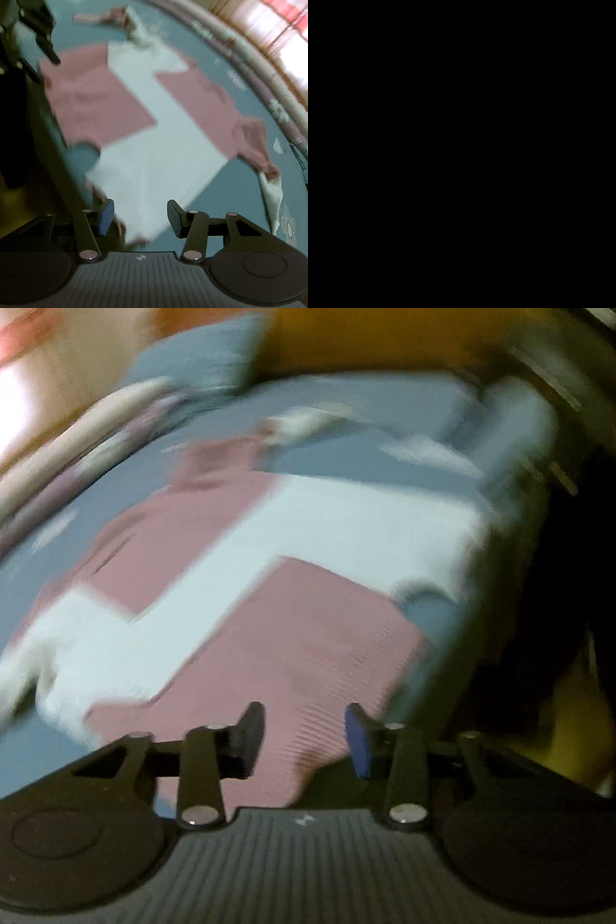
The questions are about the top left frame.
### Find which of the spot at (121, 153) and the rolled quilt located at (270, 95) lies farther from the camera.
the rolled quilt located at (270, 95)

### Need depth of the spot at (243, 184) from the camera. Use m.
about 0.366 m

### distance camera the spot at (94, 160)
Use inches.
about 9.1 in

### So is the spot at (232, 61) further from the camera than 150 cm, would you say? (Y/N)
N

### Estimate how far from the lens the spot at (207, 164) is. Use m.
about 0.327 m

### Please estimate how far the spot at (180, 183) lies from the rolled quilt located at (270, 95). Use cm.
about 95.6 cm

